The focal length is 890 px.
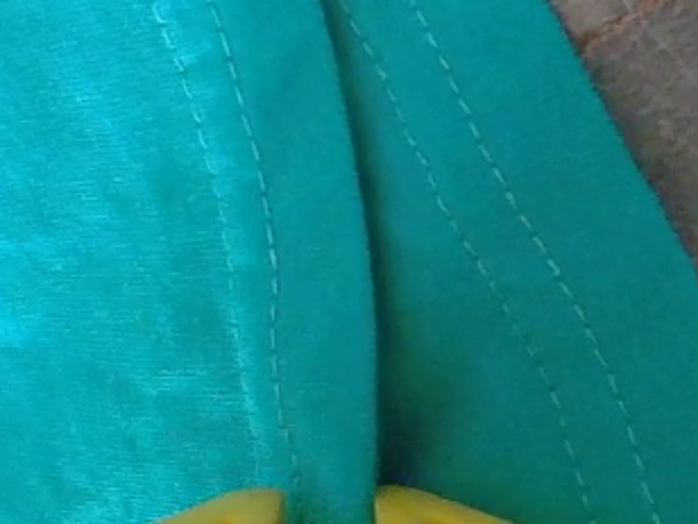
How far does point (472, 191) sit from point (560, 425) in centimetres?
2.4

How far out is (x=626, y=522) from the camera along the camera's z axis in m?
0.087

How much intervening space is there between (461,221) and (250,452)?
1.41 inches

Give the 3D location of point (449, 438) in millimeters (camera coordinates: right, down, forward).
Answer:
(10, 18, 92)

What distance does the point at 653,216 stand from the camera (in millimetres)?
84

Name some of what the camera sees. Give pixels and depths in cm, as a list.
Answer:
- stitched hem (497, 225): 8.8 cm

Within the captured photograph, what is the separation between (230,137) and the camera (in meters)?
0.094

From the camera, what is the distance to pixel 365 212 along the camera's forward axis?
9.2cm

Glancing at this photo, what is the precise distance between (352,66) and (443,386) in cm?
3.4

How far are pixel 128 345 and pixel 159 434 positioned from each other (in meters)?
0.011

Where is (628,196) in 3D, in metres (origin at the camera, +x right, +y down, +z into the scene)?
(0.026, -0.006, 0.084)

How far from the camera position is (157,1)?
9.5 cm

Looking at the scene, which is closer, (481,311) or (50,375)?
(481,311)

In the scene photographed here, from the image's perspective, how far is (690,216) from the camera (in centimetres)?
8.5

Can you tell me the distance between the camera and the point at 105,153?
4.04 inches

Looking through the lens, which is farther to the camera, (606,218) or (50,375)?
(50,375)

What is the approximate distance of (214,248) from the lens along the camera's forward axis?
0.099 meters
